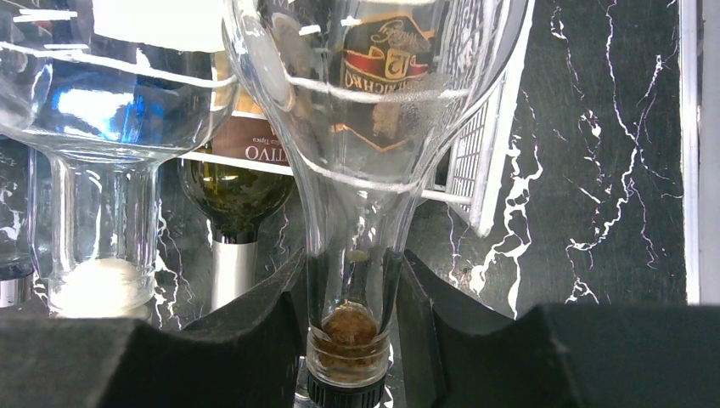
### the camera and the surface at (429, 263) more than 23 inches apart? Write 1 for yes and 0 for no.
0

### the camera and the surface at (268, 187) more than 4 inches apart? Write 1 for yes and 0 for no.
1

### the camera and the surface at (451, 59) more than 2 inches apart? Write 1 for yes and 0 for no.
1

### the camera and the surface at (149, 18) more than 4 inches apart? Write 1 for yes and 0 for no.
1

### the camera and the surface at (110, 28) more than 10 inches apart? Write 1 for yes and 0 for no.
0

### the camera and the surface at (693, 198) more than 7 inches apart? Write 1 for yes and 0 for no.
1

